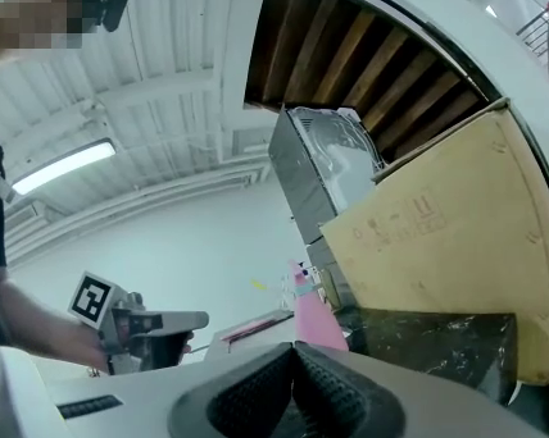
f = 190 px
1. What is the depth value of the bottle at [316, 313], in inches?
Its depth is about 11.4 in.
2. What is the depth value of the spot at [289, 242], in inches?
Its depth is about 115.3 in.
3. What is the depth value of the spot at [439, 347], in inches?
Its depth is about 7.1 in.
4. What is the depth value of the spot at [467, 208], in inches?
Its depth is about 7.8 in.
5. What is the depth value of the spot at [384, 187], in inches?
Its depth is about 12.7 in.
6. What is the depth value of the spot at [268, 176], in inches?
Its depth is about 129.2 in.
